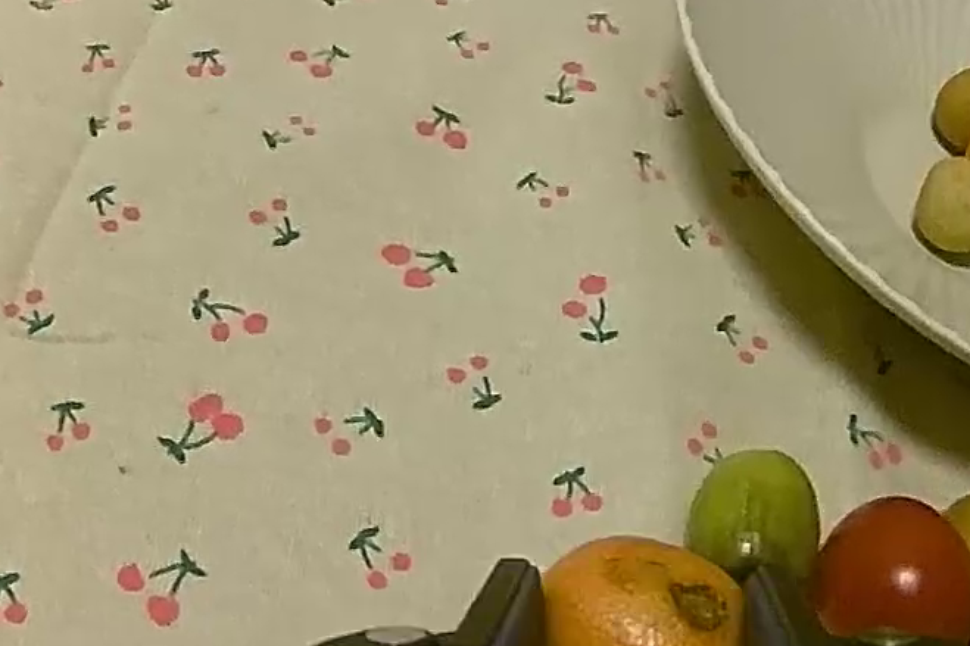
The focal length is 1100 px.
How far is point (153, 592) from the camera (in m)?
0.18
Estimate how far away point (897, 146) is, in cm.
33.2
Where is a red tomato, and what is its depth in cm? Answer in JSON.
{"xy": [892, 565], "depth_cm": 20.5}
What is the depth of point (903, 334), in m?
0.29
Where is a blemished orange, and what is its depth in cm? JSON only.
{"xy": [639, 618], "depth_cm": 16.0}
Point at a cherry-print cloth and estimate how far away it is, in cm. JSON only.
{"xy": [25, 261], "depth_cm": 21.8}
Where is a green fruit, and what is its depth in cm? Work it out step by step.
Location: (752, 506)
Edges: (689, 513), (819, 513)
Apparent size = 819 - 689 = 130 px
Actual size ~ 2.6 cm
Depth = focal length * actual size / apparent size = 1100 * 2.6 / 130 = 22.0 cm
